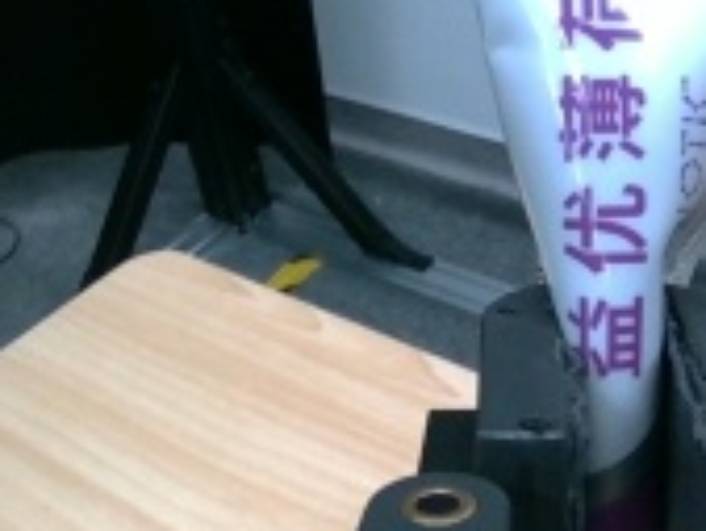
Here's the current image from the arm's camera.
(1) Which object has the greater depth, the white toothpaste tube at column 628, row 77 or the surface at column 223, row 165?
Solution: surface at column 223, row 165
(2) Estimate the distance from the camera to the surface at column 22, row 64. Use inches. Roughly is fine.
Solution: 62
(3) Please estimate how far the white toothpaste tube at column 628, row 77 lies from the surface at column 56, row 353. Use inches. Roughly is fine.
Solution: 17
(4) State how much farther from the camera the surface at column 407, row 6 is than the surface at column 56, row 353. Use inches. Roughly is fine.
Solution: 42
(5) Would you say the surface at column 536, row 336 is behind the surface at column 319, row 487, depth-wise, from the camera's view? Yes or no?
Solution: No.
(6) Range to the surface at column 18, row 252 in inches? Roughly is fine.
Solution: 66
